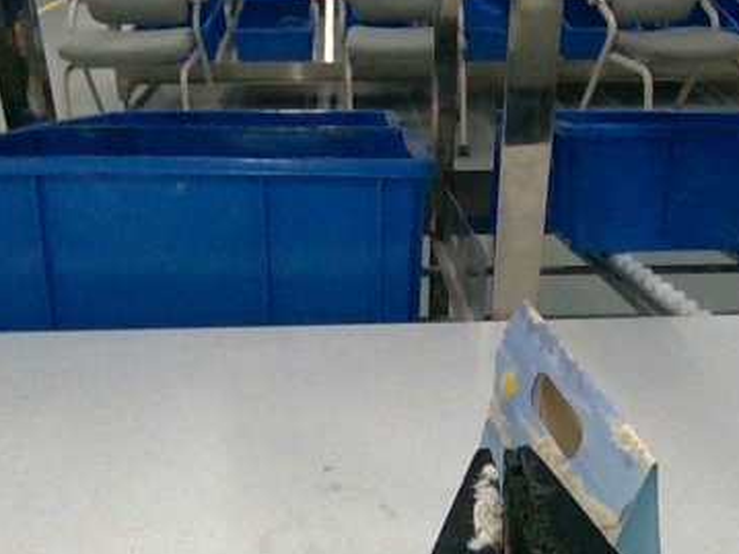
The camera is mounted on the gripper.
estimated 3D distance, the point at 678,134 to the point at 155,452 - 78.1 centimetres
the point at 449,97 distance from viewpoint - 127.9 centimetres
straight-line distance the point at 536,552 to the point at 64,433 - 53.6 centimetres
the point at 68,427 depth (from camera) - 57.3 centimetres
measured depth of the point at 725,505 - 48.4 centimetres
